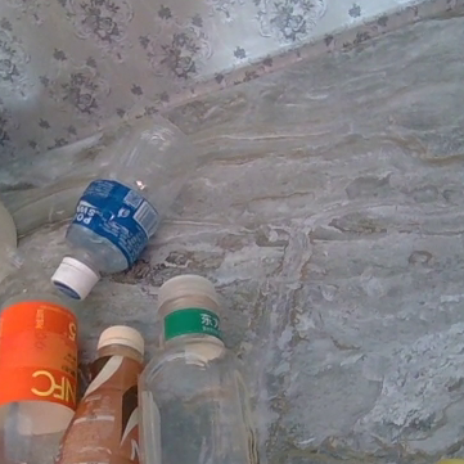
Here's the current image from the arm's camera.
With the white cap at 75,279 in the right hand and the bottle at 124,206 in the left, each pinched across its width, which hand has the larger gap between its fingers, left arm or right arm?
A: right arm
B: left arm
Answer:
B
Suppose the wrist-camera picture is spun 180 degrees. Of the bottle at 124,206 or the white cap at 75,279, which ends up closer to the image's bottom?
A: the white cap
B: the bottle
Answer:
B
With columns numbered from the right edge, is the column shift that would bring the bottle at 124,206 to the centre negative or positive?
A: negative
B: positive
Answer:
A
